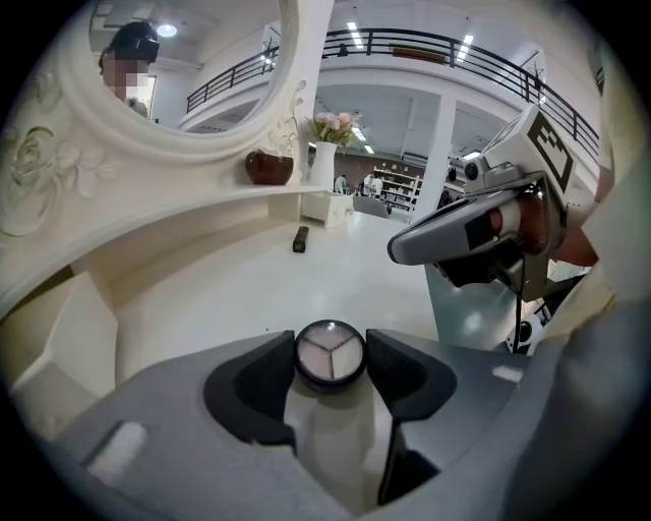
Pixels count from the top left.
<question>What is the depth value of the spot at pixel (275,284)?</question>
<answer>approximately 0.174 meters</answer>
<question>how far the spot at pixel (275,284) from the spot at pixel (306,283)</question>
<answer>approximately 0.038 meters</answer>
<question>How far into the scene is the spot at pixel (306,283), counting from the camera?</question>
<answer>approximately 0.184 meters</answer>
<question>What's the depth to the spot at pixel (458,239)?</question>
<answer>approximately 0.083 meters</answer>
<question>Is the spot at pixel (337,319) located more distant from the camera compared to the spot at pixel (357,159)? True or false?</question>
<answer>false</answer>
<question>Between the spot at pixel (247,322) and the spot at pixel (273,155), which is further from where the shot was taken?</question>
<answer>the spot at pixel (273,155)</answer>
